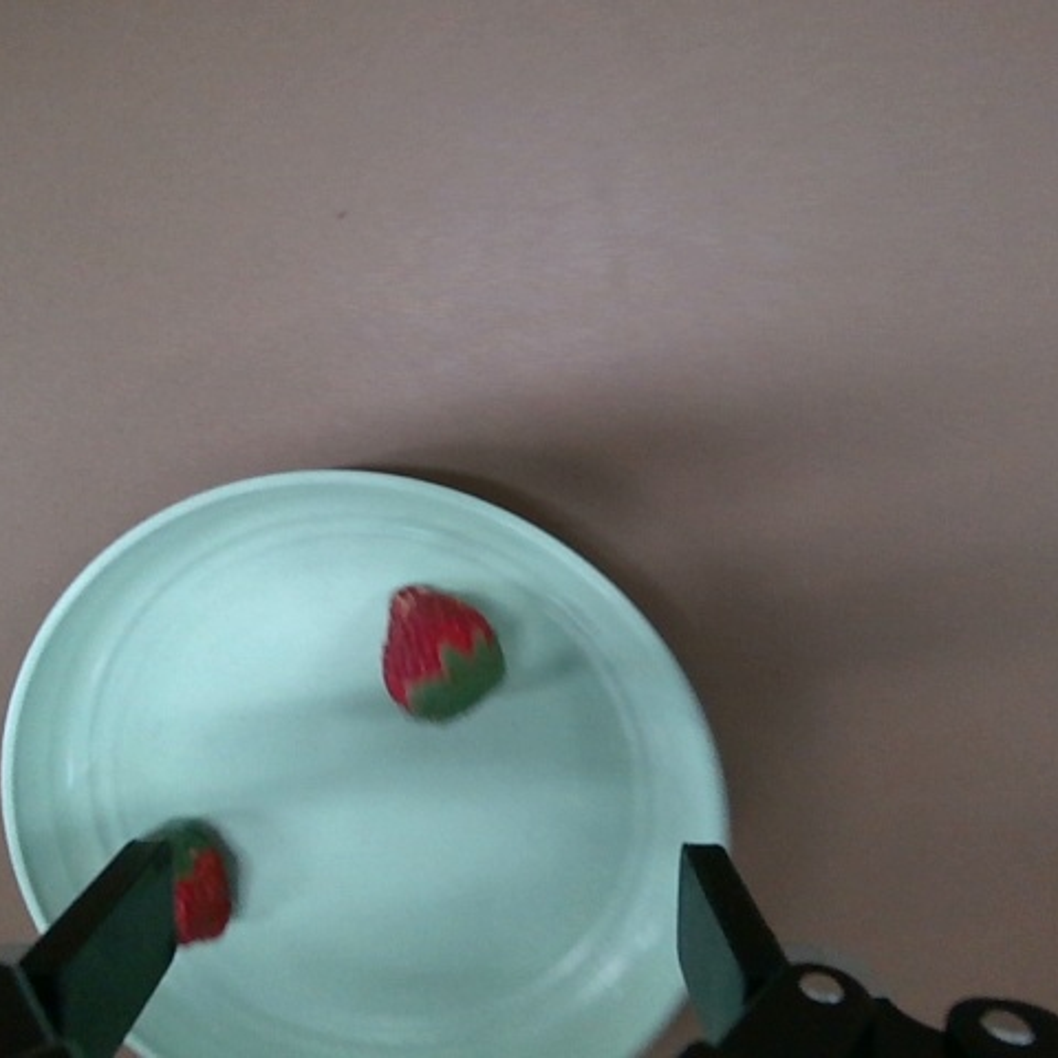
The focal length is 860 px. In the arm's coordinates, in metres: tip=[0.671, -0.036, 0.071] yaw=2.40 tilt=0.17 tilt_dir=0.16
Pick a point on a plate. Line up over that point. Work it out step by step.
Plate: pixel (459, 887)
Spot straight below the gripper: (474, 703)
Error right in the picture ≈ -0.006 m
Error up in the picture ≈ -0.057 m
Picture right, in the arm's axes = (cos(yaw), sin(yaw)) = (cos(2.40), sin(2.40)) = (-0.737, 0.675)
Picture up, in the arm's axes = (-sin(yaw), cos(yaw)) = (-0.675, -0.737)
Move = error right * picture right + error up * picture up = -0.006 * (-0.737, 0.675) + (-0.057) * (-0.675, -0.737) = (0.043, 0.038) m
Target = tip + move = (0.671, -0.036) + (0.043, 0.038) = (0.714, 0.002) m
Length of the move = sqrt(0.043^2 + 0.038^2) = 0.057 m
Lined up already (within 0.02 m)? 0.057 >= 0.02, so no
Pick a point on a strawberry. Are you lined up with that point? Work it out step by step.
Strawberry: pixel (444, 662)
Spot straight below the gripper: (474, 703)
Error right in the picture ≈ -0.005 m
Error up in the picture ≈ 0.020 m
Picture right, in the arm's axes = (cos(yaw), sin(yaw)) = (cos(2.40), sin(2.40)) = (-0.737, 0.675)
Picture up, in the arm's axes = (-sin(yaw), cos(yaw)) = (-0.675, -0.737)
Move = error right * picture right + error up * picture up = -0.005 * (-0.737, 0.675) + 0.020 * (-0.675, -0.737) = (-0.010, -0.018) m
Target = tip + move = (0.671, -0.036) + (-0.010, -0.018) = (0.661, -0.054) m
Length of the move = sqrt((-0.010)^2 + (-0.018)^2) = 0.021 m
Lined up (within 0.02 m)? 0.021 >= 0.02, so no
